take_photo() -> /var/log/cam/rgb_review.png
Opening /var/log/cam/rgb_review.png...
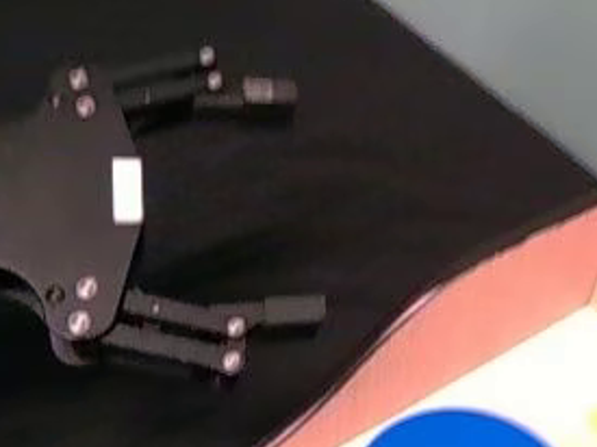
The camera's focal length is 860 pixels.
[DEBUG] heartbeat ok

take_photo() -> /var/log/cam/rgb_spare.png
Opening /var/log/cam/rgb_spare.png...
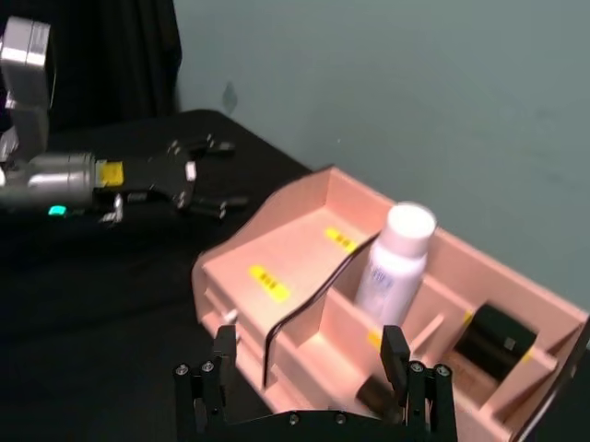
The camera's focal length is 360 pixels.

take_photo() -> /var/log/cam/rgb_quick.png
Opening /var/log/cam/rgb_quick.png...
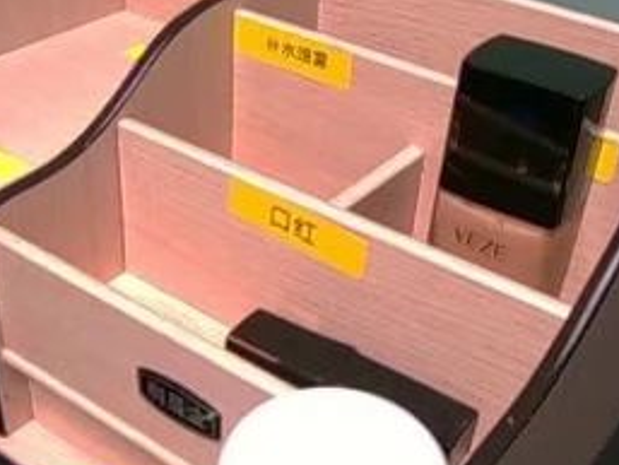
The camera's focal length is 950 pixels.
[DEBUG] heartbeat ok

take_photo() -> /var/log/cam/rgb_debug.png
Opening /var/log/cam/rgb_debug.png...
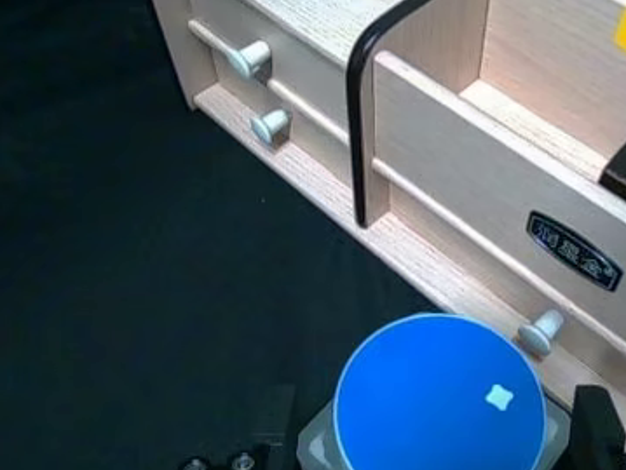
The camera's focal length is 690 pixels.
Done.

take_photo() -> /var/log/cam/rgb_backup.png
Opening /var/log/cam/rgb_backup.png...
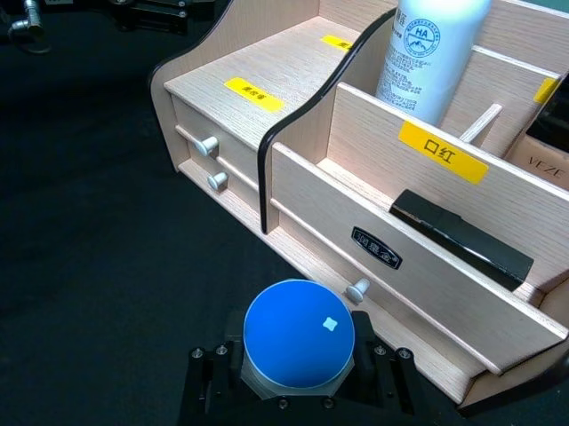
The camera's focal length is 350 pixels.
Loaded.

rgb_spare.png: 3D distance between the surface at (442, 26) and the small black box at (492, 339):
0.36 metres
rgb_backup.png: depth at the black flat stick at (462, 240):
0.19 metres
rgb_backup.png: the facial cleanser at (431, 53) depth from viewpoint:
0.18 metres
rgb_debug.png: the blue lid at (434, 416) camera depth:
0.17 metres
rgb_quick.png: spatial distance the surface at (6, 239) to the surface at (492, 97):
0.14 metres
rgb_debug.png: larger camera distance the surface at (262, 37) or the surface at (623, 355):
the surface at (262, 37)
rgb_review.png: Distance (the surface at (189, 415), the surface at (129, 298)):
0.13 metres
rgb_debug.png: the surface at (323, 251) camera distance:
0.27 metres
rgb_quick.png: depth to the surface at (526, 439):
0.22 metres
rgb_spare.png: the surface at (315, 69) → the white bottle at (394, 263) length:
0.45 metres
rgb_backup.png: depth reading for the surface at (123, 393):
0.20 metres
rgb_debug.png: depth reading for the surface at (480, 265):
0.24 metres
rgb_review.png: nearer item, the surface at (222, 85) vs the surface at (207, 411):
the surface at (222, 85)
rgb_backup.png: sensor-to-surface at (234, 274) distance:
0.25 metres
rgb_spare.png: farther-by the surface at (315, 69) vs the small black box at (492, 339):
0.36 metres
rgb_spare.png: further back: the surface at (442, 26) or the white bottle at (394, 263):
the surface at (442, 26)
